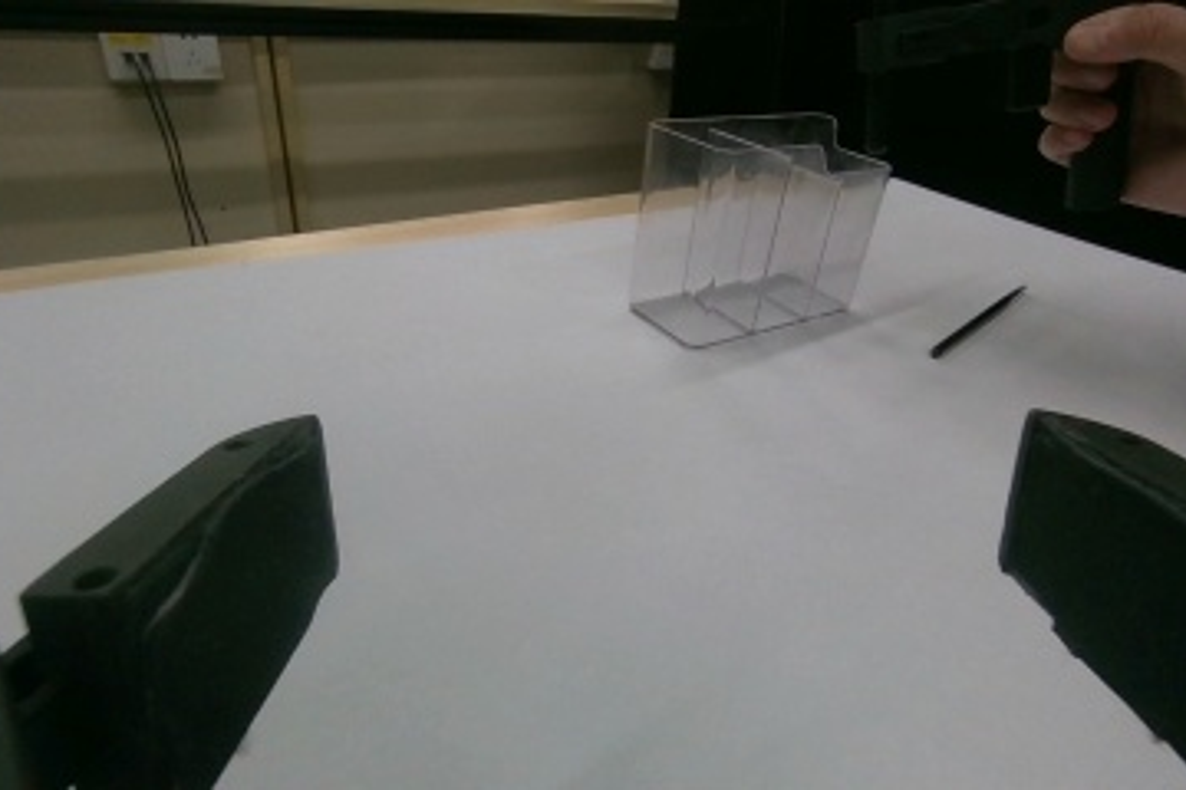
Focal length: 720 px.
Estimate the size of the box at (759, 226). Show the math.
Actual size ≈ 11.7 cm
Endpoints: (759, 116), (759, 330)
Size in pixels = 330 - 116 = 214 px
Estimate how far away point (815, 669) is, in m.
0.20
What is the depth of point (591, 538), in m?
0.24
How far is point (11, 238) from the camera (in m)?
1.18
